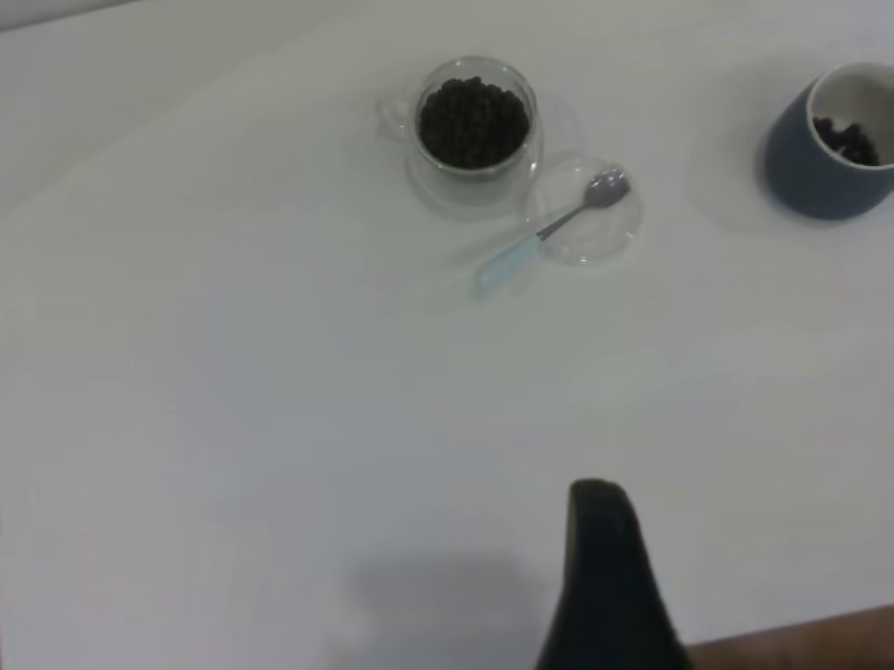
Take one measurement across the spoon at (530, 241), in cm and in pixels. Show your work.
Actual size ~ 13.7 cm
Edge pixels: (475, 280), (624, 176)
Apparent size = sqrt((624 - 475)**2 + (280 - 176)**2) = 182 px
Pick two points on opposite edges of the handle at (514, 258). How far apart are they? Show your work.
Actual size ~ 6.1 cm
Edge pixels: (475, 287), (540, 239)
Apparent size = sqrt((540 - 475)**2 + (287 - 239)**2) = 81 px
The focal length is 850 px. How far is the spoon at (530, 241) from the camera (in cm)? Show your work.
Distance from the camera = focal length * actual size / apparent size = 850 * 13.7 / 182 = 64.0 cm
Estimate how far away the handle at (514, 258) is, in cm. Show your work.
Distance from the camera = focal length * actual size / apparent size = 850 * 6.1 / 81 = 64.0 cm
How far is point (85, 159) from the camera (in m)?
0.669
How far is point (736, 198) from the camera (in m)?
0.635
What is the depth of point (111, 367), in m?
0.628
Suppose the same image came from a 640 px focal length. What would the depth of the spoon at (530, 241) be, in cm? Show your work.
Distance from the camera = focal length * actual size / apparent size = 640 * 13.7 / 182 = 48.2 cm
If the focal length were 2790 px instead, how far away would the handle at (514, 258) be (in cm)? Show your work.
Distance from the camera = focal length * actual size / apparent size = 2790 * 6.1 / 81 = 210.1 cm
